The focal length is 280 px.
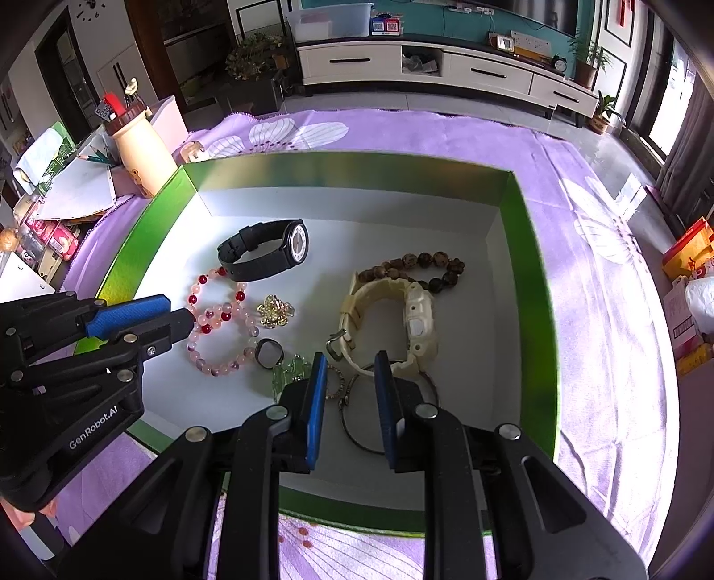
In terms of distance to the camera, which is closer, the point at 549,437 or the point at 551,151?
the point at 549,437

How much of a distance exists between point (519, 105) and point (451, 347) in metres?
2.006

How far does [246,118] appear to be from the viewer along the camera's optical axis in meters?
0.382

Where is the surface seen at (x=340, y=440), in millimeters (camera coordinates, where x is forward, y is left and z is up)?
(150, 7, -91)

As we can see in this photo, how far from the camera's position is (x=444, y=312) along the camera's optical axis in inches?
7.37

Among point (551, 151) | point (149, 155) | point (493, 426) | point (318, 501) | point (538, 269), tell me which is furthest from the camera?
point (551, 151)

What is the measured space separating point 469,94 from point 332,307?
6.117 ft

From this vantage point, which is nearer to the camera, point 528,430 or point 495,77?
point 528,430

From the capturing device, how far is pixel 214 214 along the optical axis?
0.839ft

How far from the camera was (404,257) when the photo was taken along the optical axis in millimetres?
202

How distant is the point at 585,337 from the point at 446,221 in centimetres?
15.8

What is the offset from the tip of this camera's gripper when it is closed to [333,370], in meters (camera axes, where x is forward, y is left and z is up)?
(0.043, 0.013, -0.016)

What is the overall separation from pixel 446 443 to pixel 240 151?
1.344 feet

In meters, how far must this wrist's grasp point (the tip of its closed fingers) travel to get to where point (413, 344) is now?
0.034

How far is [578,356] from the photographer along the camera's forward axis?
0.158m

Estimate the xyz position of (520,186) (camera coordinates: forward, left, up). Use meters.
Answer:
(0.145, -0.109, 0.067)

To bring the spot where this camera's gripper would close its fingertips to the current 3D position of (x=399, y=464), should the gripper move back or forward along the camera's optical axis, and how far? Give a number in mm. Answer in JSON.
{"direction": "back", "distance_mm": 66}

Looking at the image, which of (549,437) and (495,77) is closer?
(549,437)

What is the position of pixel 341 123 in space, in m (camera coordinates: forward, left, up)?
(0.345, 0.017, 0.242)

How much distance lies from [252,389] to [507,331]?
6.77 inches

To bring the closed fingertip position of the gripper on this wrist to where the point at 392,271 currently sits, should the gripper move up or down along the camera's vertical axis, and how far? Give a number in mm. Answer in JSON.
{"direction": "up", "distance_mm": 49}

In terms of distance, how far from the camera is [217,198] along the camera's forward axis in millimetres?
234

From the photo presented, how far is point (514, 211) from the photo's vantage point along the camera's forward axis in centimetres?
15.4

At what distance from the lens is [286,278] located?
213 mm

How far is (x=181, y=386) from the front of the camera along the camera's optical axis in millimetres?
173

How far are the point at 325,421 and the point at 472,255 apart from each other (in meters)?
0.167

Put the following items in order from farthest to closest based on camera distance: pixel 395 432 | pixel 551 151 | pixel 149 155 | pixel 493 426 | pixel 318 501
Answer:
pixel 551 151
pixel 149 155
pixel 493 426
pixel 318 501
pixel 395 432
